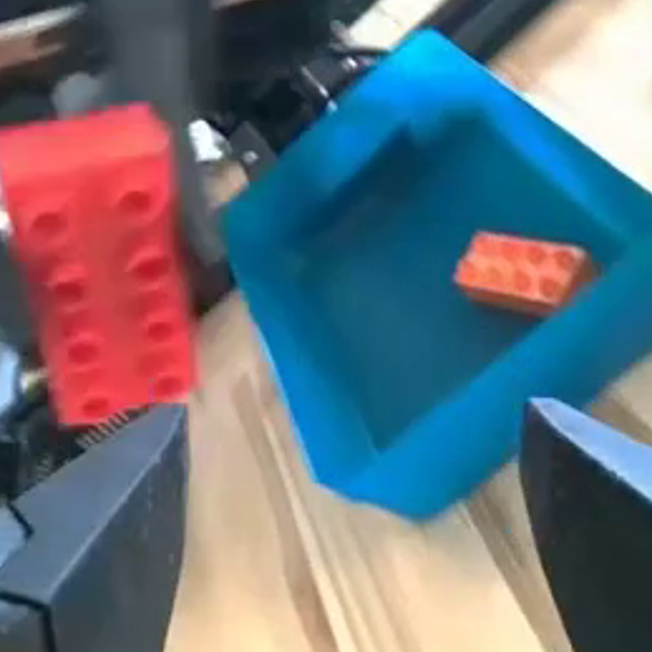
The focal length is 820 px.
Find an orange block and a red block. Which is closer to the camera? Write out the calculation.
Orange block: pixel (524, 275), depth ≈ 40.5 cm
Red block: pixel (81, 167), depth ≈ 15.4 cm
Depths: 15.4 < 40.5
Closer to the camera: red block
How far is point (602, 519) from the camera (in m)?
0.08
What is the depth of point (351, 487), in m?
0.35
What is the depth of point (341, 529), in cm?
42.3
